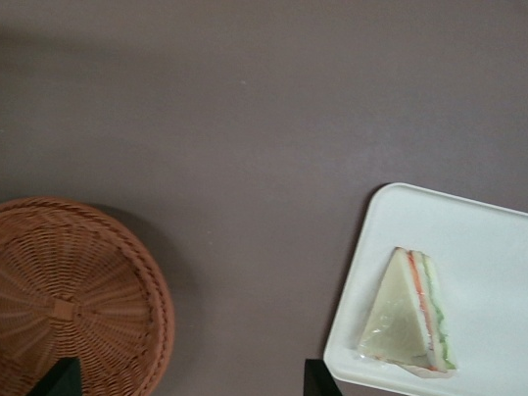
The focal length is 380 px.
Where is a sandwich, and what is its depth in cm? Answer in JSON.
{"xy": [412, 320], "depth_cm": 43.1}
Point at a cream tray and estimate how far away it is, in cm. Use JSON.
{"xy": [486, 255], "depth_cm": 47.3}
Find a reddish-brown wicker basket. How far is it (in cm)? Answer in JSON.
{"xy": [54, 305], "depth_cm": 48.4}
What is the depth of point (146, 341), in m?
0.490
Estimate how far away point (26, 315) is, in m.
0.490
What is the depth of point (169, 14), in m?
0.435
